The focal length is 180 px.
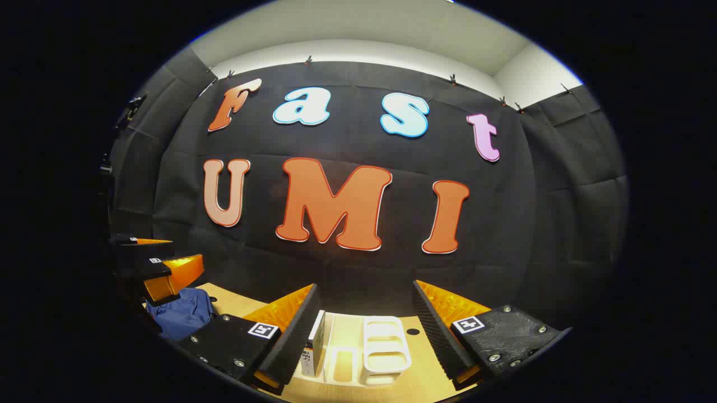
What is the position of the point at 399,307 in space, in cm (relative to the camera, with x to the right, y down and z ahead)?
(16.6, 47.5, 63.0)

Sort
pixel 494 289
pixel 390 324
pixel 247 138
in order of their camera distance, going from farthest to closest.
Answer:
pixel 494 289 → pixel 247 138 → pixel 390 324

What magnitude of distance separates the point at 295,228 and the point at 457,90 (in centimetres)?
96.9

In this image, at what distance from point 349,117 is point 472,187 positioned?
53.5 cm

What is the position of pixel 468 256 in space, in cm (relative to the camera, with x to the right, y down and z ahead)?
(43.9, 22.4, 60.3)

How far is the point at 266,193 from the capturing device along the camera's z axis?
0.548m

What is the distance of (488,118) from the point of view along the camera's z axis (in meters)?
0.569

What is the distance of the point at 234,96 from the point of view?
20.30 inches

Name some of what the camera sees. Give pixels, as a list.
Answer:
- blue schoolbag [182,313]

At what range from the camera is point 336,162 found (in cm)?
55.0

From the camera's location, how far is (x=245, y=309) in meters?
0.501

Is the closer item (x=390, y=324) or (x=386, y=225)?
(x=390, y=324)

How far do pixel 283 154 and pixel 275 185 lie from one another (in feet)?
0.398

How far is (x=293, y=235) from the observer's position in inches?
22.13

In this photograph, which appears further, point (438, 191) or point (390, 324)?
point (438, 191)

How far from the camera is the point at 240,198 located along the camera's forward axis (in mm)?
547

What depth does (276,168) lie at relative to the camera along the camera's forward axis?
54.3cm

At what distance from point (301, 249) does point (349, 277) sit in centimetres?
20.7
